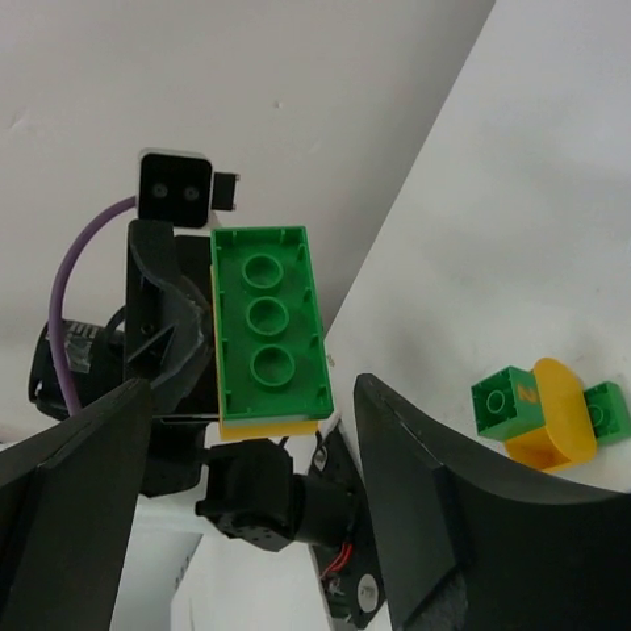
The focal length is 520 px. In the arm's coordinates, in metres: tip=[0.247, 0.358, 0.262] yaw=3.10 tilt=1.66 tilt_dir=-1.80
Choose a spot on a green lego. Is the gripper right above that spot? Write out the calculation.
Green lego: pixel (270, 329)
Where the gripper would land: (254, 386)
Error right in the image ≈ 0.007 m
Error up in the image ≈ 0.019 m
Image right, in the arm's axes = (cos(yaw), sin(yaw)) = (cos(3.10), sin(3.10)) = (-0.999, 0.042)
Image up, in the arm's axes = (-sin(yaw), cos(yaw)) = (-0.042, -0.999)
Move = error right * image right + error up * image up = 0.007 * (-0.999, 0.042) + 0.019 * (-0.042, -0.999) = (-0.008, -0.019) m
Target = tip + move = (0.247, 0.358) + (-0.008, -0.019) = (0.239, 0.339) m
Distance to move = sqrt((-0.008)^2 + (-0.019)^2) = 0.021 m
Lined up (within 0.02 m)? 0.021 >= 0.02, so no
